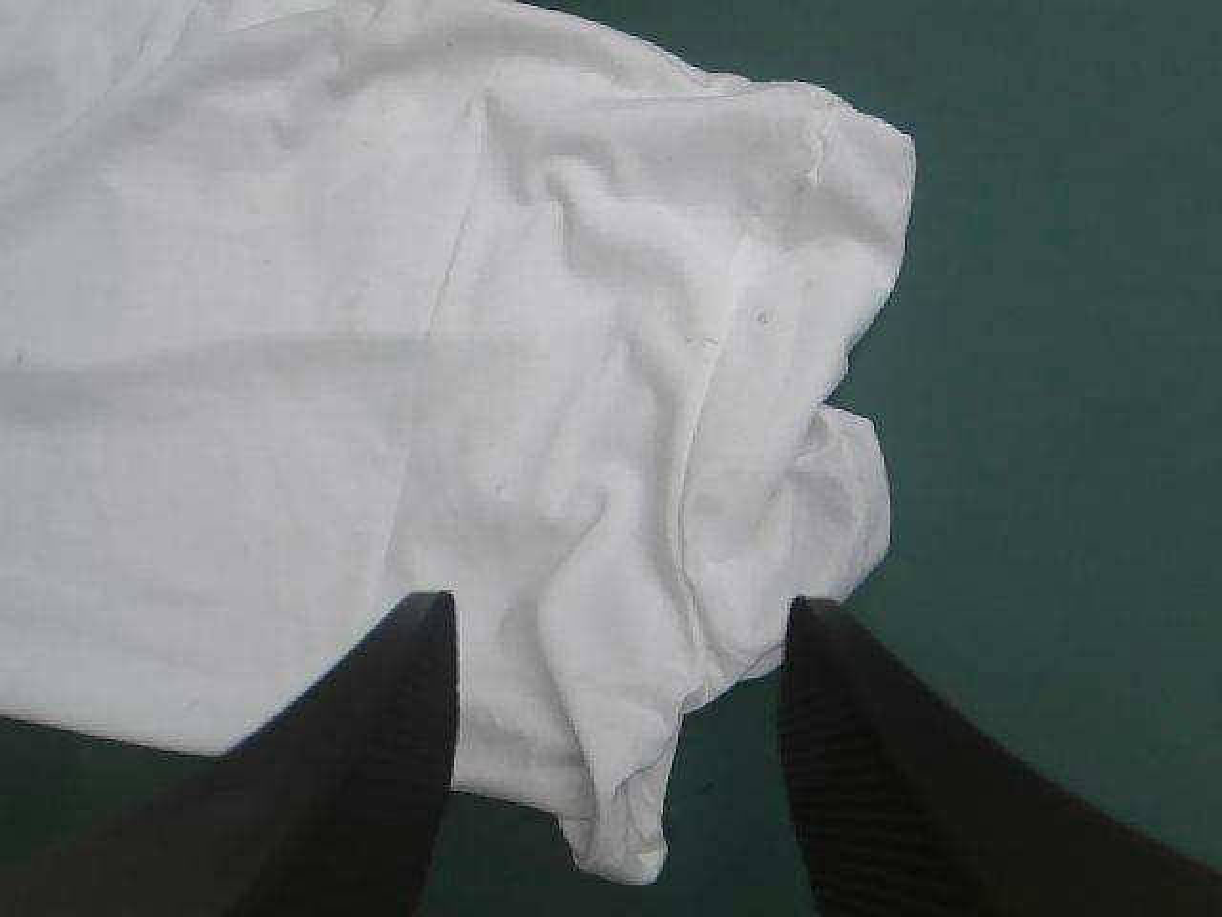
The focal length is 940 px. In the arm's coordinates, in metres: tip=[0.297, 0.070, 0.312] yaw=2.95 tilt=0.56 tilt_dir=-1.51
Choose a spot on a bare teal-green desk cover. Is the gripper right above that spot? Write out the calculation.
Bare teal-green desk cover: at (1037, 373)
Going straight down, the gripper lands at: (705, 615)
Offset right in the image ≈ 0.120 m
Offset up in the image ≈ 0.090 m
Image right, in the arm's axes = (cos(yaw), sin(yaw)) = (cos(2.95), sin(2.95)) = (-0.982, 0.190)
Image up, in the arm's axes = (-sin(yaw), cos(yaw)) = (-0.190, -0.982)
Move = offset right * image right + offset up * image up = 0.120 * (-0.982, 0.190) + 0.090 * (-0.190, -0.982) = (-0.135, -0.066) m
New position = tip + move = (0.297, 0.070) + (-0.135, -0.066) = (0.162, 0.004) m
Length of the move = sqrt((-0.135)^2 + (-0.066)^2) = 0.150 m
Lined up (within 0.02 m)? 0.150 >= 0.02, so no
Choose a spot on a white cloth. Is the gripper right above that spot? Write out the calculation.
White cloth: at (468, 297)
Going straight down, the gripper lands at: (705, 615)
Offset right in the image ≈ -0.095 m
Offset up in the image ≈ 0.122 m
Image right, in the arm's axes = (cos(yaw), sin(yaw)) = (cos(2.95), sin(2.95)) = (-0.982, 0.190)
Image up, in the arm's axes = (-sin(yaw), cos(yaw)) = (-0.190, -0.982)
Move = offset right * image right + offset up * image up = -0.095 * (-0.982, 0.190) + 0.122 * (-0.190, -0.982) = (0.070, -0.138) m
New position = tip + move = (0.297, 0.070) + (0.070, -0.138) = (0.367, -0.068) m
Length of the move = sqrt(0.070^2 + (-0.138)^2) = 0.155 m
Lined up (within 0.02 m)? 0.155 >= 0.02, so no
